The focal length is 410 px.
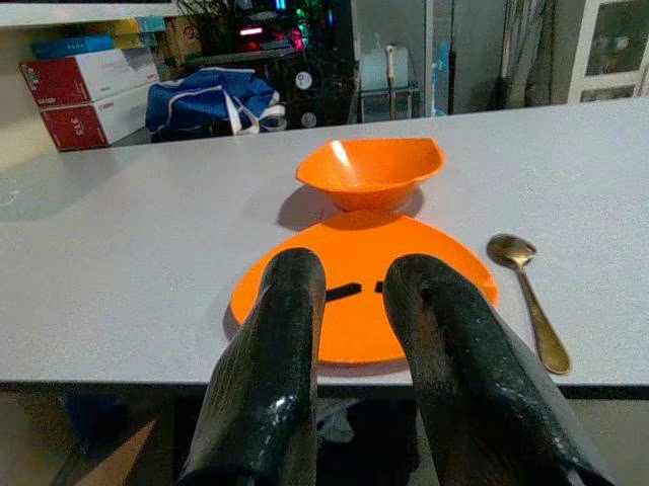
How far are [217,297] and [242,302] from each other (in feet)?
0.125

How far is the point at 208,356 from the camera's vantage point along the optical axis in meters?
0.308

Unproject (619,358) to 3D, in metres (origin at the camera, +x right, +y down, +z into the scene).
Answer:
(0.189, 0.077, 0.263)

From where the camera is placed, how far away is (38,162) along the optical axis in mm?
911

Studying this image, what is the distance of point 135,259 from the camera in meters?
0.456

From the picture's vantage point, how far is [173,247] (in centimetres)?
46.9

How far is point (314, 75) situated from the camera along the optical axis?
43.14 inches

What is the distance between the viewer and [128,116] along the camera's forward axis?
41.12 inches

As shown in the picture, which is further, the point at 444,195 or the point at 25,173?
the point at 25,173

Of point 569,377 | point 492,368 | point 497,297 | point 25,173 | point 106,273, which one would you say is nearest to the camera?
point 492,368

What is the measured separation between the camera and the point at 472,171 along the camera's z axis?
54.1 centimetres

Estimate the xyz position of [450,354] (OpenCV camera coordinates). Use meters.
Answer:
(0.020, 0.019, 0.066)

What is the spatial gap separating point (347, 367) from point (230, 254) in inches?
8.21

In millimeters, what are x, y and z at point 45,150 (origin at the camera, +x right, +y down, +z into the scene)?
(-664, -211, 973)

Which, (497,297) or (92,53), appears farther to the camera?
(92,53)

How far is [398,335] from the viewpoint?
10.3 cm

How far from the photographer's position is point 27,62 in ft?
3.038

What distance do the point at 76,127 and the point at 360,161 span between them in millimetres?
775

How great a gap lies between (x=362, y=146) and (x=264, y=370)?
52.8 cm

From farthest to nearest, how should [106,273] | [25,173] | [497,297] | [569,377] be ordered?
[25,173]
[106,273]
[497,297]
[569,377]

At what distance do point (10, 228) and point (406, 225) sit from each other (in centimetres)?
55.3

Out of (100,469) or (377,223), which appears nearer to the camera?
(377,223)

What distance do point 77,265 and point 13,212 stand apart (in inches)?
11.55
